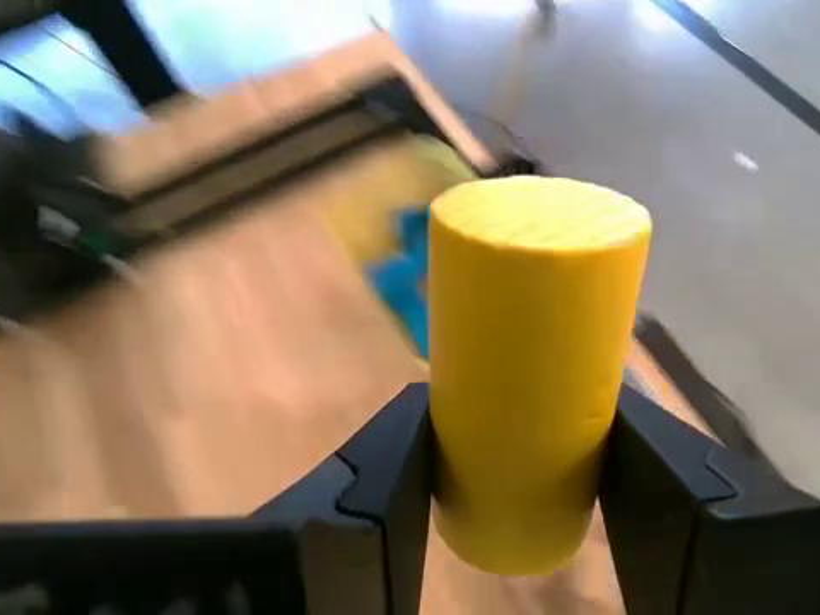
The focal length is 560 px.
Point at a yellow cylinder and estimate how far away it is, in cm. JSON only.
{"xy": [533, 369], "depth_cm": 7.0}
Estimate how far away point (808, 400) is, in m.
1.261
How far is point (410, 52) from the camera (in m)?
1.989
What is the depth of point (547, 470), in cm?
7.9
